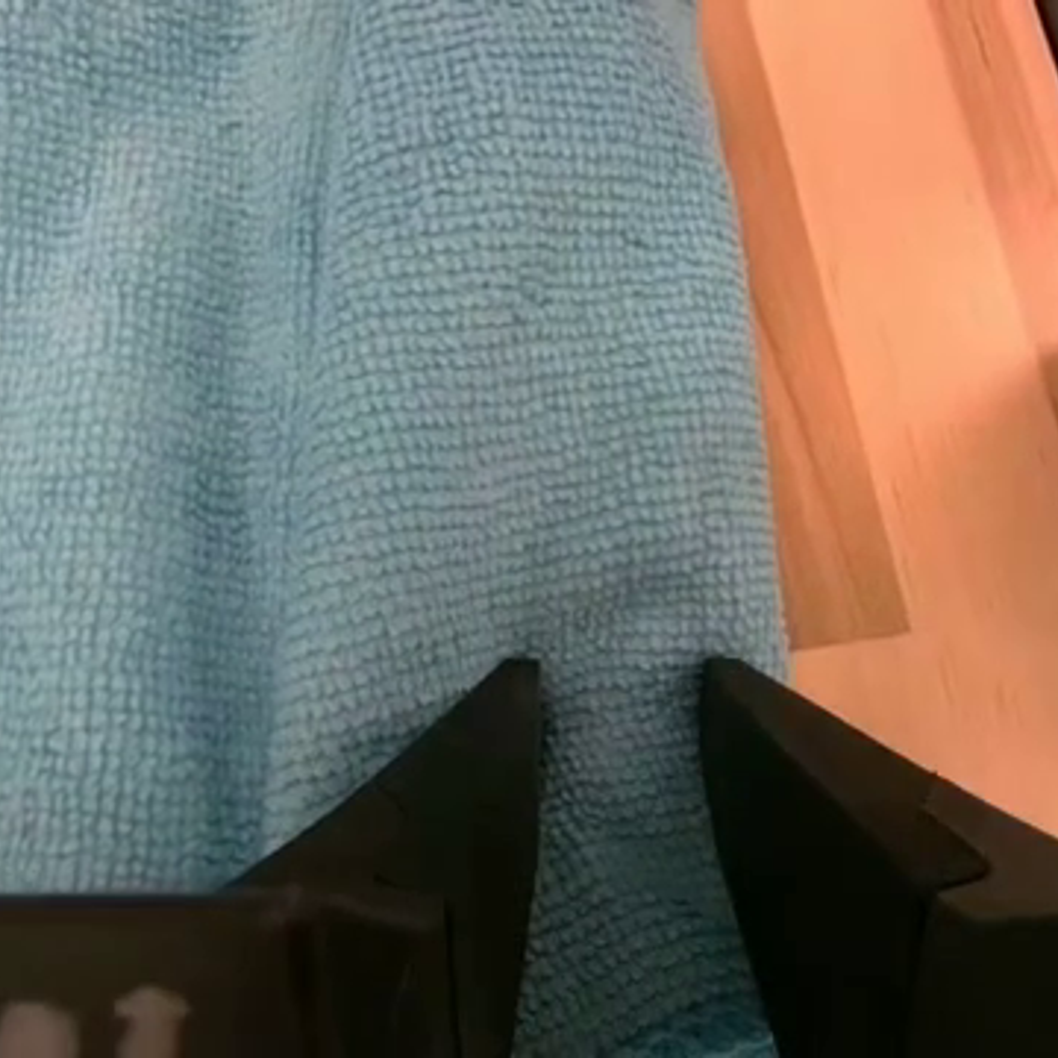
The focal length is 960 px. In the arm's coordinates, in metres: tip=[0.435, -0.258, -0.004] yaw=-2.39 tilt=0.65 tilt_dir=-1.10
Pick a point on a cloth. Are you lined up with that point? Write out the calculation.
Cloth: pixel (621, 706)
Where the gripper would land if it went straight down: (610, 705)
Error right in the image ≈ 0.000 m
Error up in the image ≈ -0.001 m
Image right, in the arm's axes = (cos(yaw), sin(yaw)) = (cos(-2.39), sin(-2.39)) = (-0.731, -0.683)
Image up, in the arm's axes = (-sin(yaw), cos(yaw)) = (0.683, -0.731)
Move = error right × image right + error up × image up = 0.000 × (-0.731, -0.683) + (-0.001) × (0.683, -0.731) = (-0.001, 0.001) m
Goal = tip + move = (0.435, -0.258) + (-0.001, 0.001) = (0.434, -0.257) m
Distance to move = √((-0.001)² + 0.001²) = 0.001 m
Lined up (within 0.02 m)? 0.001 < 0.02, so yes
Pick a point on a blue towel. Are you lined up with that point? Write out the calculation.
Blue towel: pixel (624, 636)
Where the gripper would land if it went straight down: (610, 705)
Error right in the image ≈ 0.000 m
Error up in the image ≈ 0.006 m
Image right, in the arm's axes = (cos(yaw), sin(yaw)) = (cos(-2.39), sin(-2.39)) = (-0.731, -0.683)
Image up, in the arm's axes = (-sin(yaw), cos(yaw)) = (0.683, -0.731)
Move = error right × image right + error up × image up = 0.000 × (-0.731, -0.683) + 0.006 × (0.683, -0.731) = (0.004, -0.004) m
Goal = tip + move = (0.435, -0.258) + (0.004, -0.004) = (0.439, -0.262) m
Distance to move = √(0.004² + (-0.004)²) = 0.006 m
Lined up (within 0.02 m)? 0.006 < 0.02, so yes
